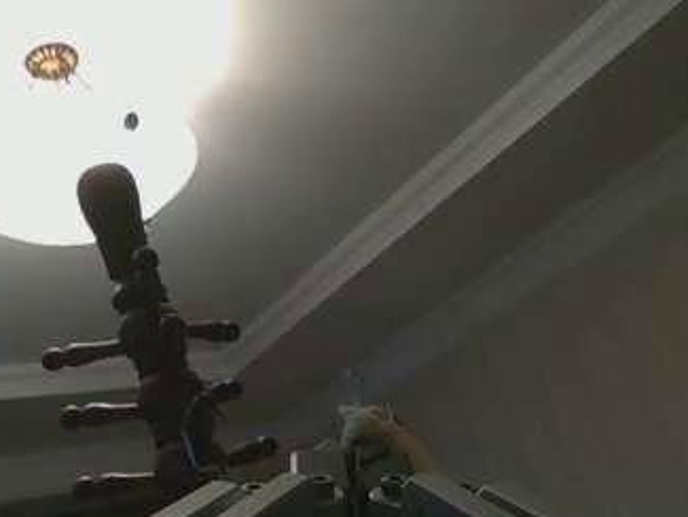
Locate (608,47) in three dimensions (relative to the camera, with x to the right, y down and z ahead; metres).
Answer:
(0.895, -0.714, 2.857)

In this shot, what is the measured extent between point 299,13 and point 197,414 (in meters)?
1.67

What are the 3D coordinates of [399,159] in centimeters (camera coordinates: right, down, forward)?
(21.3, -38.5, 327.7)

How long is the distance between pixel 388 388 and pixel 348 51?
109.22 inches

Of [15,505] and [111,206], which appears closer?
[111,206]

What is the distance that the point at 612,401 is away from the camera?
3.91 m

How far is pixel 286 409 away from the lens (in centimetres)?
542.7

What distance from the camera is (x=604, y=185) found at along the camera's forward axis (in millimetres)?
3814

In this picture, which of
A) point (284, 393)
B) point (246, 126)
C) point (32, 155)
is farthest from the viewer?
point (284, 393)

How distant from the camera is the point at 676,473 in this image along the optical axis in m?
3.68

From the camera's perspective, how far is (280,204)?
129.22 inches

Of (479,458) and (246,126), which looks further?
(479,458)

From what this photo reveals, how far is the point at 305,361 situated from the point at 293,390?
0.48 meters

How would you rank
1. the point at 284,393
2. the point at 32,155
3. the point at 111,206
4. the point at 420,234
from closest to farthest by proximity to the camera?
the point at 111,206 < the point at 32,155 < the point at 420,234 < the point at 284,393

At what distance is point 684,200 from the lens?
12.068 ft

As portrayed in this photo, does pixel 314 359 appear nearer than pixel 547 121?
No

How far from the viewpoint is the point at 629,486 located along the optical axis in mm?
3838

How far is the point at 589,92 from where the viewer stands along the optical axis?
3.00 metres

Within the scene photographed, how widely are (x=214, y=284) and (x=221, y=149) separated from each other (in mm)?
1075

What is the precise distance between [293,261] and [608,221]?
58.14 inches

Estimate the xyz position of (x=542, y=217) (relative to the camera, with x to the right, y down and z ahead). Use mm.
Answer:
(925, -191, 3916)

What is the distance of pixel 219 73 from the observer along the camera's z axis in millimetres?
2445

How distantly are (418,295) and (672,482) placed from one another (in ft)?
4.83
